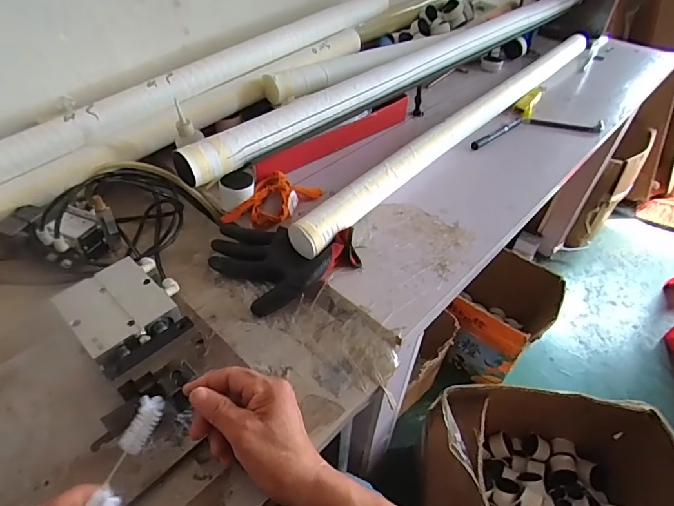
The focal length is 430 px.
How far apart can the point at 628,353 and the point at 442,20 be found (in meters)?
1.235

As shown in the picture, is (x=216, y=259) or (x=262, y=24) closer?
(x=216, y=259)

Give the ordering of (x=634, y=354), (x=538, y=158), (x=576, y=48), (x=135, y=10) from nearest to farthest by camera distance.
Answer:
1. (x=135, y=10)
2. (x=538, y=158)
3. (x=576, y=48)
4. (x=634, y=354)

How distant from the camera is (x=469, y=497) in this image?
761mm

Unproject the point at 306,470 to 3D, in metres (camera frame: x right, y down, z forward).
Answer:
(-0.025, 0.182, 0.361)

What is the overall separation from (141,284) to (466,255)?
16.78 inches

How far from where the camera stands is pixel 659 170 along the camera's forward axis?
1.860 meters

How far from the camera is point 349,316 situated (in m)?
0.533

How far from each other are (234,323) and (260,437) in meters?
0.199

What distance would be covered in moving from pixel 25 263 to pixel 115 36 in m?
0.383

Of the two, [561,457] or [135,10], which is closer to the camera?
[135,10]

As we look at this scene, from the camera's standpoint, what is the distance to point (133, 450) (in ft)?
1.263

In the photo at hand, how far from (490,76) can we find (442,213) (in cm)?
61.8

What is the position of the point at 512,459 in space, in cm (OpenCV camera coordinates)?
(42.2, 49.8, 104.1)

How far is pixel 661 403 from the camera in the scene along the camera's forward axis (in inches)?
50.37

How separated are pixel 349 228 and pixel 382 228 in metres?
0.076

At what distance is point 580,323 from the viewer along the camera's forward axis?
149.4cm

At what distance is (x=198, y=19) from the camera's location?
0.772 meters

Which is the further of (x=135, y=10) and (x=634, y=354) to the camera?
(x=634, y=354)

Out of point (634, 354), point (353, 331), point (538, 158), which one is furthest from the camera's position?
point (634, 354)

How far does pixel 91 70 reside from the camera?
0.686 meters

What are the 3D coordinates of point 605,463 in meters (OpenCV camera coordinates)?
(0.632, 0.495, 1.020)

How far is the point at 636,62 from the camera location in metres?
1.186
